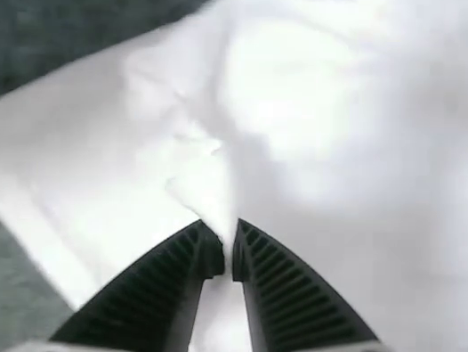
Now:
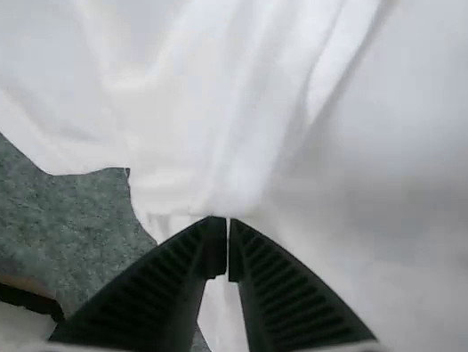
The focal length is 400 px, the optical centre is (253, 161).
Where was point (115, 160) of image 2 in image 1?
hidden
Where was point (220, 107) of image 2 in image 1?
hidden
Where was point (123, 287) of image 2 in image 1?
on the gripper
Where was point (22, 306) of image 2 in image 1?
out of view
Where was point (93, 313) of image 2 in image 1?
on the gripper
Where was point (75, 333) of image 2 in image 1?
on the gripper
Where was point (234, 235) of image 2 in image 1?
on the gripper
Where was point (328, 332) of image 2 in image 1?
on the gripper
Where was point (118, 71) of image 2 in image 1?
hidden
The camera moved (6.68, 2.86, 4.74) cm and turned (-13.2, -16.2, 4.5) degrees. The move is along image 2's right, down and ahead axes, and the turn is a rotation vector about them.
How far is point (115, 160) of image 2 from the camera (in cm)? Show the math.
Match in image 1: hidden, so can't triangulate
Estimated depth ≈ 14.4 cm
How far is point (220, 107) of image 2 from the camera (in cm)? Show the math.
Match in image 1: hidden, so can't triangulate
Estimated depth ≈ 12.6 cm
